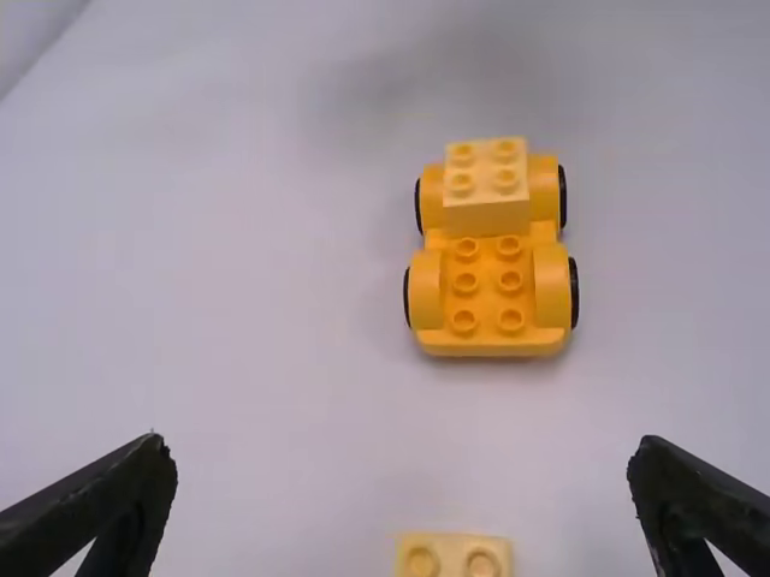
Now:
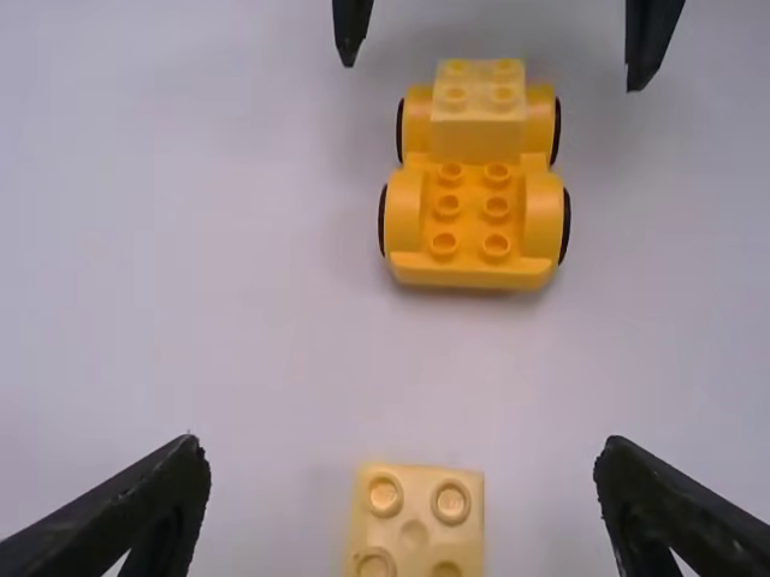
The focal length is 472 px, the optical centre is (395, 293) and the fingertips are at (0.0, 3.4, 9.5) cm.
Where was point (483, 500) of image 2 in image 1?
[510, 565]
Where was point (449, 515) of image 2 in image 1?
out of view
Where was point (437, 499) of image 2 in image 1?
[469, 566]
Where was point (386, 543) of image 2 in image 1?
out of view
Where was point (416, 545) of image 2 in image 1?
out of view
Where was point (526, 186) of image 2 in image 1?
[534, 261]
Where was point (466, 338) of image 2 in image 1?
[491, 404]
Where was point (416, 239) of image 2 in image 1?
[439, 317]
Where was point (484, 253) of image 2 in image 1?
[500, 328]
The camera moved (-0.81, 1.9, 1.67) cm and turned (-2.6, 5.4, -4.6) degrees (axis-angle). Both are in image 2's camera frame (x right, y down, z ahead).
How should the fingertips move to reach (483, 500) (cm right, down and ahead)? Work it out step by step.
Same point in image 1: (510, 565)
Lens distortion: small
With the camera's turn undone = (510, 565) rotated by (2.6, -5.4, 4.6) degrees = (441, 539)
Shift in x = 441 - 483 = -42 px
Pixels from centre = 441 - 395 = 46 px
Depth = (focal length * move right - pixels from centre * move ahead) / shift = (472 * (-0.81) - 46 * 1.67) / (-42) = (-382.32 - 76.82) / (-42) = -459.14 / (-42) = 10.9 cm
Right of the camera = (x - centre x) * depth / focal length = (483 - 395) * 10.9 / 472 = 2.0 cm
Down from the camera = (y - centre y) * depth / focal length = (500 - 293) * 10.9 / 472 = 4.8 cm
Offset = (right, down, depth) - fingertips = (2.0, 4.8, 10.9) - (0.0, 3.4, 9.5) = (2.0, 1.4, 1.4) cm
Would closing now pinch that exact spot? no
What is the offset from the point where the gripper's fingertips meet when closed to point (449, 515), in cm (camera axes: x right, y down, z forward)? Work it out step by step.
Same point in image 1: out of view, so can't triangulate
Depth by eye ~ 11.1 cm
Right of the camera = (x - centre x) * depth / focal length = (449 - 395) * 11.1 / 472 = 1.3 cm
Down from the camera = (y - centre y) * depth / focal length = (515 - 293) * 11.1 / 472 = 5.2 cm
Offset = (right, down, depth) - fingertips = (1.3, 5.2, 11.1) - (0.0, 3.4, 9.5) = (1.3, 1.8, 1.6) cm
Would closing now pinch that exact spot? no
